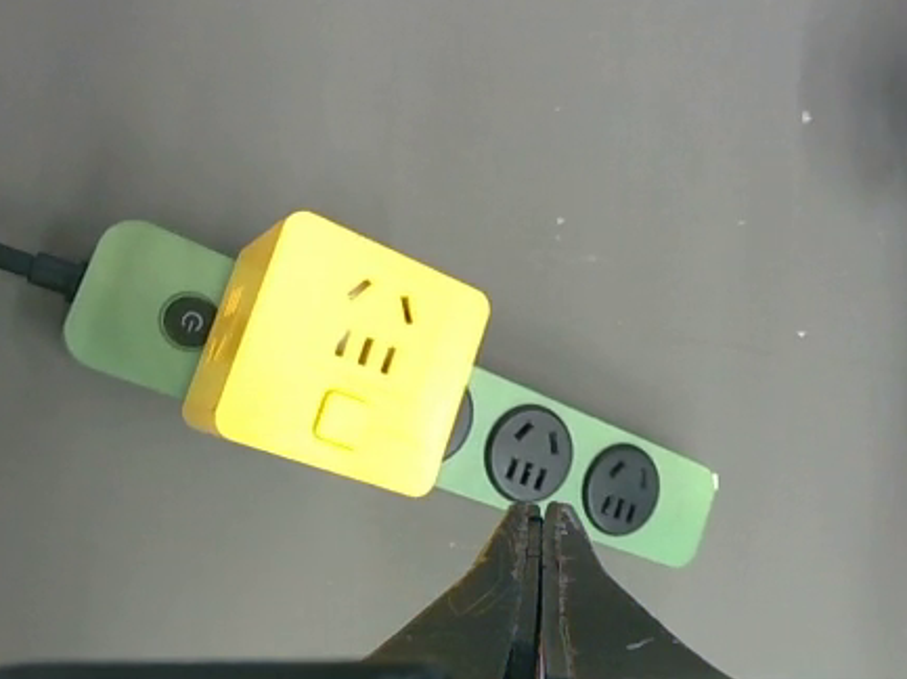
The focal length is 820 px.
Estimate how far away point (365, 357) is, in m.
0.208
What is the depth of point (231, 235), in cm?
27.6
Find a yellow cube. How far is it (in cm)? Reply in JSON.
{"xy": [342, 348], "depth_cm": 20.5}
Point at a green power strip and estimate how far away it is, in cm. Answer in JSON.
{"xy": [141, 313], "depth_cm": 23.8}
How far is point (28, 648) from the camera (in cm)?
25.3
